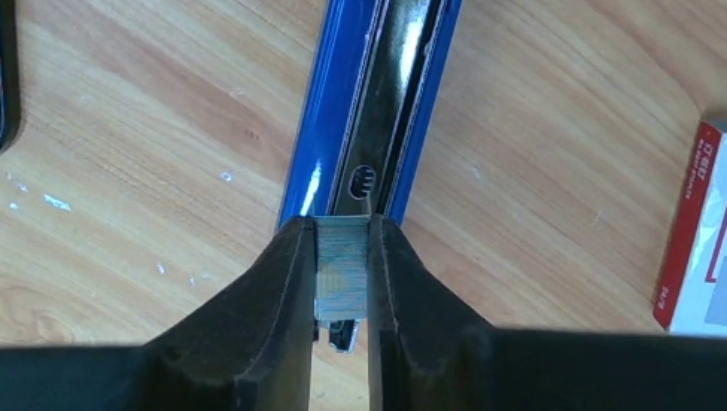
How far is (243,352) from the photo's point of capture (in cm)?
7.5

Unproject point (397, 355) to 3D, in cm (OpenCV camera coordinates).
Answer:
(0.4, 1.6, 7.2)

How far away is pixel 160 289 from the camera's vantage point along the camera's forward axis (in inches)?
8.23

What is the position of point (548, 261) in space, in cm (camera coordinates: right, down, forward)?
(5.9, 1.8, 20.9)

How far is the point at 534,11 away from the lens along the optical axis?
171 mm

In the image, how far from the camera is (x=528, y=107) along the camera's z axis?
0.184 meters

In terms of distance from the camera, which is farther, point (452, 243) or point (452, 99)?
point (452, 243)

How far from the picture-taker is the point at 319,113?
6.48 inches

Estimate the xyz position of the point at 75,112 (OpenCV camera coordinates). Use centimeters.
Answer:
(-8.4, -2.7, 18.0)

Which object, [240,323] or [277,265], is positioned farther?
[277,265]

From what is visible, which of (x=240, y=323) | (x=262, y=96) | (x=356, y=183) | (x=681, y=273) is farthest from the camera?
(x=681, y=273)

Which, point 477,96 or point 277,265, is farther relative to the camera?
point 477,96

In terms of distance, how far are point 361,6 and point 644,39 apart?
8.3 centimetres

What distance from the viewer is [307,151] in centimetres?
17.0

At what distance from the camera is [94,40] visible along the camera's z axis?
170mm

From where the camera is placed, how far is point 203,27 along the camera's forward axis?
0.557 feet

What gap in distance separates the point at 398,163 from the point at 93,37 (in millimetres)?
91

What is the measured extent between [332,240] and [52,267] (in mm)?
110

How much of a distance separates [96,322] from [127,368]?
0.199 meters

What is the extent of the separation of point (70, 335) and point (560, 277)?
0.165 metres

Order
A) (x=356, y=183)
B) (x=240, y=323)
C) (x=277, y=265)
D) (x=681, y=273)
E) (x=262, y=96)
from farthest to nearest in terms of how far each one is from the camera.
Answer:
(x=681, y=273), (x=262, y=96), (x=356, y=183), (x=277, y=265), (x=240, y=323)

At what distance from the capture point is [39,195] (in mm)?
192

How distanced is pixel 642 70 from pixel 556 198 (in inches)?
1.76
